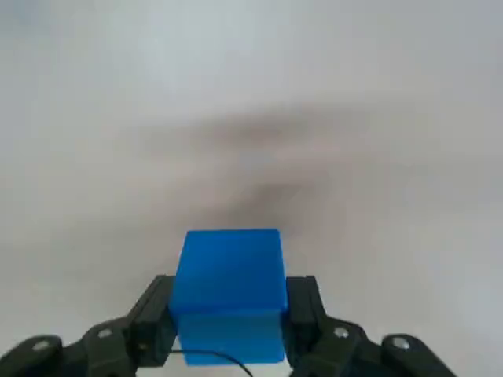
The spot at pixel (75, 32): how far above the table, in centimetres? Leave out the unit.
0.0
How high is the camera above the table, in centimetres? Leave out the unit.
28.2
